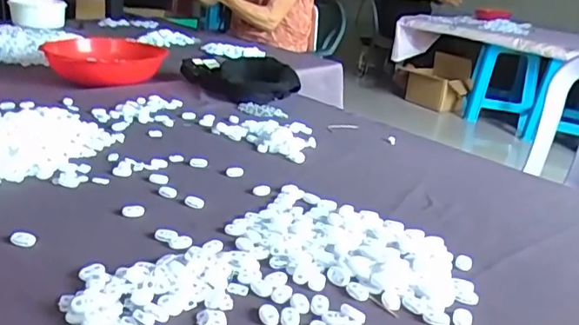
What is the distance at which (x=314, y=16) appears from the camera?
1.69 meters

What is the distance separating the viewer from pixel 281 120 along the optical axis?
0.96 meters

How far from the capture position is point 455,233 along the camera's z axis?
24.34 inches

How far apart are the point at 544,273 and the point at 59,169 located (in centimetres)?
56.8

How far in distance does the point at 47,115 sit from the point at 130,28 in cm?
109.8

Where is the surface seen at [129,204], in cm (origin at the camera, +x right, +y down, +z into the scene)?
(-17.5, 4.6, 59.8)

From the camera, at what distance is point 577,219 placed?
2.260ft

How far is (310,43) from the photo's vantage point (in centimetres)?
173.3

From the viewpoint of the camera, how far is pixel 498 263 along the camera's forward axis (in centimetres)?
57.5

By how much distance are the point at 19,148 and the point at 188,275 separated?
332 mm

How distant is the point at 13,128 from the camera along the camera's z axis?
695mm

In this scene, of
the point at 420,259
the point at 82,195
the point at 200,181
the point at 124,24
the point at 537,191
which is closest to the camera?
the point at 420,259

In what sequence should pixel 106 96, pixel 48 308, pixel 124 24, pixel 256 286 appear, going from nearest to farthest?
pixel 48 308 < pixel 256 286 < pixel 106 96 < pixel 124 24

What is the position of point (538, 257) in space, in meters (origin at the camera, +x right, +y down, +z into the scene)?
(0.274, 0.105, 0.601)

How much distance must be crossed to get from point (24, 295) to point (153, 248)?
124mm

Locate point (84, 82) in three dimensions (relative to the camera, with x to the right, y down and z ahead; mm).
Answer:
(-398, -155, 1062)

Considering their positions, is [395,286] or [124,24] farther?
[124,24]

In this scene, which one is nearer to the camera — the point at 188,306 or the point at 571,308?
the point at 188,306

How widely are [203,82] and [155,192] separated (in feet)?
1.58

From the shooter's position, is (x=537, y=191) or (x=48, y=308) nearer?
(x=48, y=308)

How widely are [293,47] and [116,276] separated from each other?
4.429 ft

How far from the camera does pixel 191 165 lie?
72.9 centimetres

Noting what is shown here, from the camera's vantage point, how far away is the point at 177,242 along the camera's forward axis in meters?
0.54
